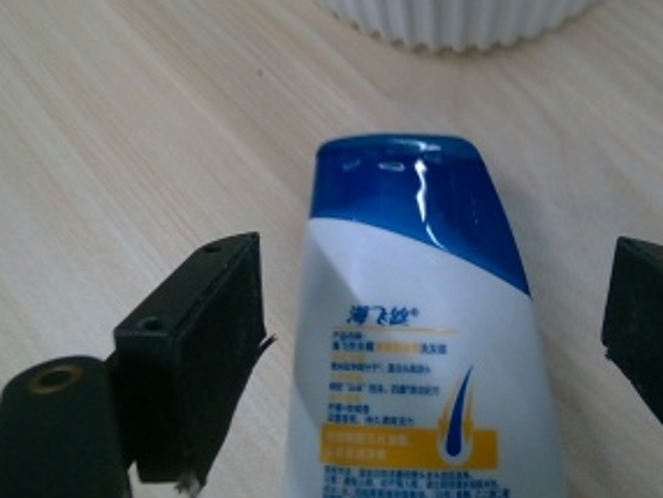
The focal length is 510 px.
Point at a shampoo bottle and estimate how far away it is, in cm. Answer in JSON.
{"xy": [420, 341], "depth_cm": 10.1}
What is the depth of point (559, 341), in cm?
13.3
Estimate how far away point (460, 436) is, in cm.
9.7
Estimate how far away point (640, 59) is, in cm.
15.2
